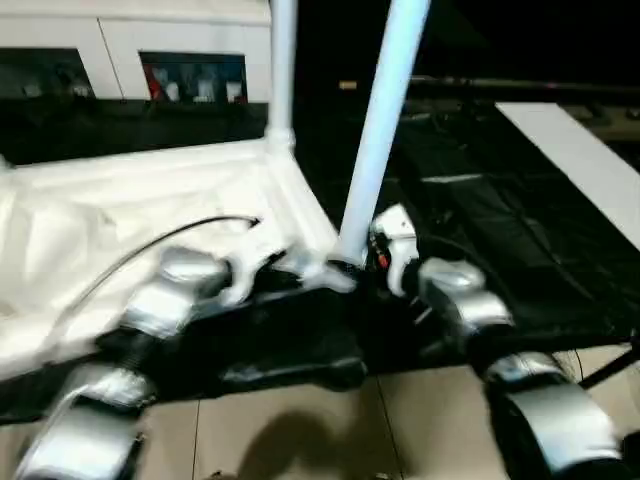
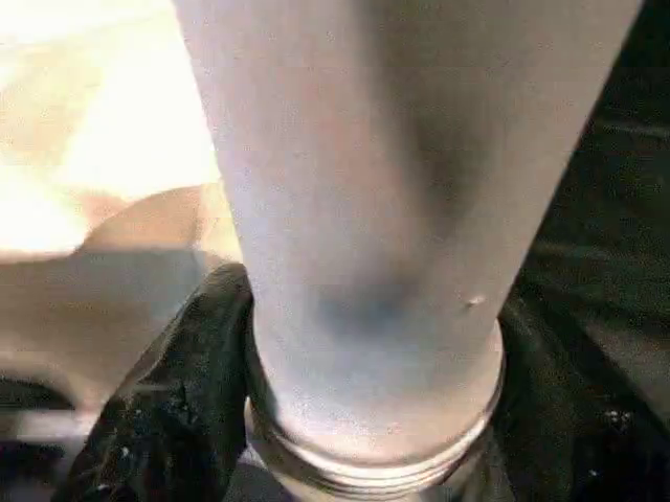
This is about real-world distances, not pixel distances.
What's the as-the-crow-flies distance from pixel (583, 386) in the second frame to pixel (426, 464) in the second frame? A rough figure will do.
34mm
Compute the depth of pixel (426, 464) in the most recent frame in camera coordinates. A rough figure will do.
82mm
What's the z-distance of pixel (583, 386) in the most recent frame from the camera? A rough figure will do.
67mm
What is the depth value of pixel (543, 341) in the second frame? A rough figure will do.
75mm
